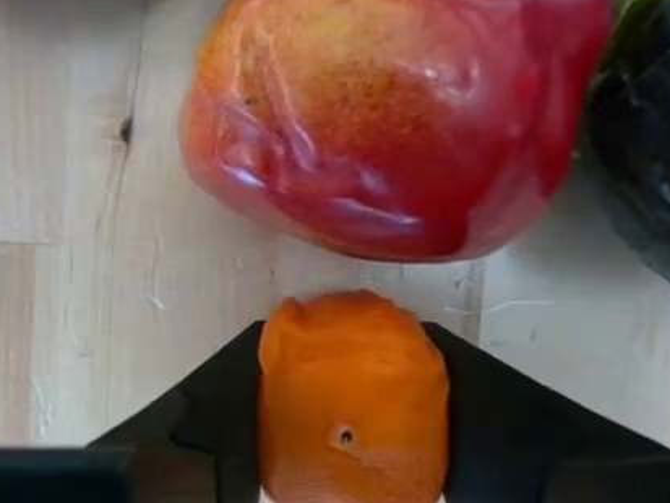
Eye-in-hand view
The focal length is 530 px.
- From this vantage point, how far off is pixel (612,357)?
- 11.4 centimetres
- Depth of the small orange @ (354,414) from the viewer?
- 7.9 centimetres
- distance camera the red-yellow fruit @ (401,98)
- 5.9 centimetres
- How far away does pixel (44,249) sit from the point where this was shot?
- 10.8 centimetres
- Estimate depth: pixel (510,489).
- 6.8 centimetres
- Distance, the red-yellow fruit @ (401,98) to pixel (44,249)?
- 8.7 centimetres
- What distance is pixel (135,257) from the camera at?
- 10.9 centimetres
